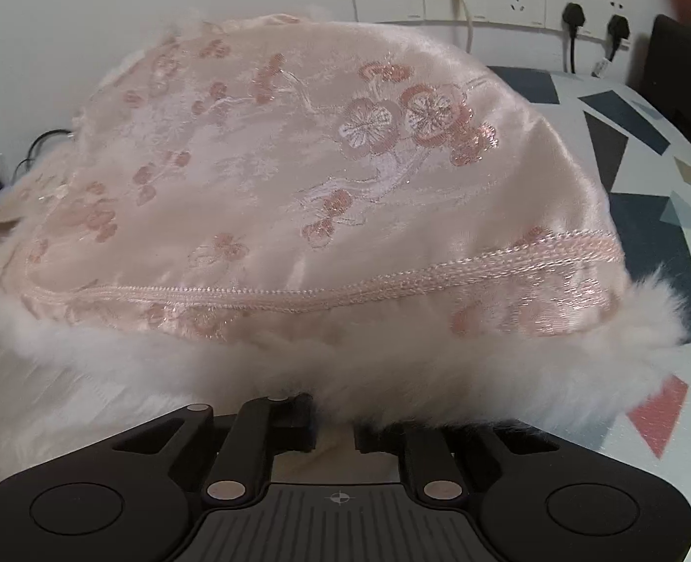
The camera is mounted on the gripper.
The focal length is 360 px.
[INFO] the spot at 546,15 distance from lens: 34 cm
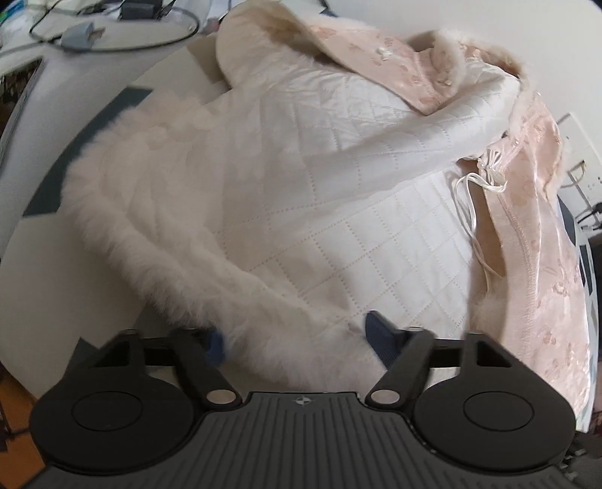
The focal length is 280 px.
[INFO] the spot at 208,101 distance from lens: 20 cm
